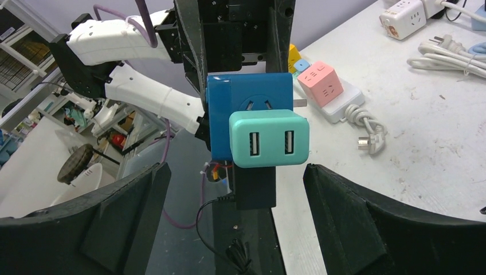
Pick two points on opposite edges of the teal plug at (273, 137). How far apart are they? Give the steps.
Actual size ≈ 3.9 cm
Opposite edges: (229, 140), (308, 136)
Apparent size = √((308 − 229)² + (140 − 136)²) = 79 px
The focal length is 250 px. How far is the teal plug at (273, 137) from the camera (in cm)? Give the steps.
Distance from the camera = focal length × actual size / apparent size = 250 × 3.9 / 79 = 12.3 cm
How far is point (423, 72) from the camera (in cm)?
45.9
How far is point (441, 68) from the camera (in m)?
0.434
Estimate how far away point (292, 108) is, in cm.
17.4
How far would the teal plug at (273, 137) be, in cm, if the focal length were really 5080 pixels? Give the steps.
Distance from the camera = focal length × actual size / apparent size = 5080 × 3.9 / 79 = 250.8 cm
